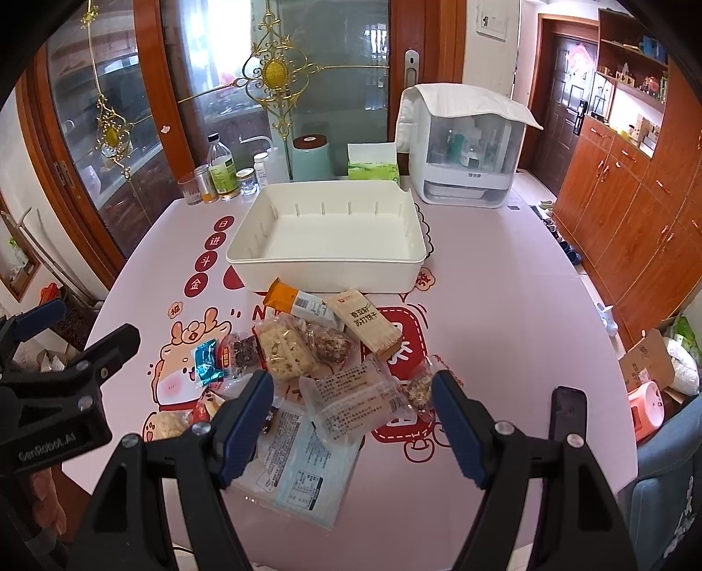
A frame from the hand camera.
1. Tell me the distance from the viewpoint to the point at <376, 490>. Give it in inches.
10.4
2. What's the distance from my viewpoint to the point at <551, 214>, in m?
1.740
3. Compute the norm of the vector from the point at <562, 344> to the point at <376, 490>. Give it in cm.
39.2
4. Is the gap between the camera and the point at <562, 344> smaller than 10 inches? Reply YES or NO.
NO.
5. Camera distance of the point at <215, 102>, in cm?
51.5
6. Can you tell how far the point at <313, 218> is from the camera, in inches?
22.8
